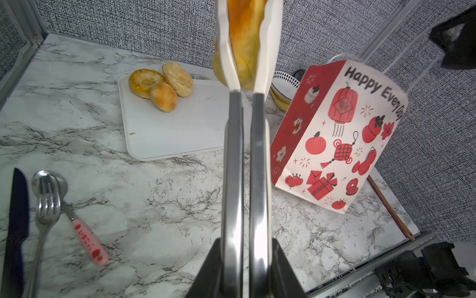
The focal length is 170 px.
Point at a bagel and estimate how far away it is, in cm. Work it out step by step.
Position in the image: (144, 79)
Endpoints: (134, 94), (154, 70)
Apparent size = sqrt((154 - 134)^2 + (94 - 70)^2) = 31 px
Physical size: about 8.2 cm
Distance from the camera = focal length * physical size / apparent size = 170 * 8.2 / 31 = 45.0 cm
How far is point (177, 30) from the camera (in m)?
0.54
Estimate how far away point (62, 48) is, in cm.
43.4
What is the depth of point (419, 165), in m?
0.65
